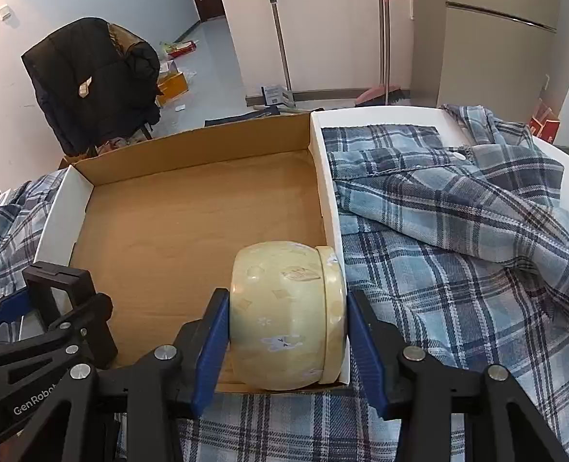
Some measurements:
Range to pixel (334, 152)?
25.3 cm
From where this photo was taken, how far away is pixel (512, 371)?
13.2 cm
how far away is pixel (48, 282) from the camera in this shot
14.2 cm
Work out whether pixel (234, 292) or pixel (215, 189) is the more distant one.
pixel (215, 189)
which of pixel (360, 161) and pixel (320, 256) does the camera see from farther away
pixel (360, 161)
